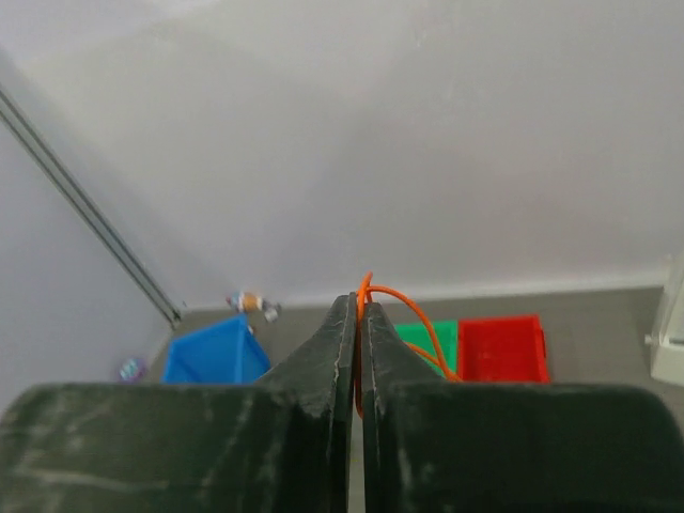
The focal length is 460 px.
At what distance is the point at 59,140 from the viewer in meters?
0.90

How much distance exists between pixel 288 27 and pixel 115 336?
0.75m

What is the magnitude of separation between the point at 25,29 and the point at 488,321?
86.6cm

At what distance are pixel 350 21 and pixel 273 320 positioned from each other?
612 mm

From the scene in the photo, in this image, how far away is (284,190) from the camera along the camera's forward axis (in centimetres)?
83.9

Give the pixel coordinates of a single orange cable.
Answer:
(428,323)

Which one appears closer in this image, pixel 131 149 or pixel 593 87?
pixel 593 87

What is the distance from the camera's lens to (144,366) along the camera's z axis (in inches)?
41.24

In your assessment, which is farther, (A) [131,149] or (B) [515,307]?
(A) [131,149]

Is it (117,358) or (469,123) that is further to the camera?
(117,358)

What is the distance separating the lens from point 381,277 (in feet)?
3.00

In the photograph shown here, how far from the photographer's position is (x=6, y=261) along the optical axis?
84.8 cm

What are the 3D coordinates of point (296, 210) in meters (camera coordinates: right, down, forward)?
(-0.082, -0.085, 0.859)

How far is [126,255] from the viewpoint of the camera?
105.6 centimetres

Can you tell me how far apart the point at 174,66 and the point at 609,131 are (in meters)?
0.66

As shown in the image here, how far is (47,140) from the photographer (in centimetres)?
90.7

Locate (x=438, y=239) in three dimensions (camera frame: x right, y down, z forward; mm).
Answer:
(173, -29, 816)

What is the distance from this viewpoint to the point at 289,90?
70.9 centimetres
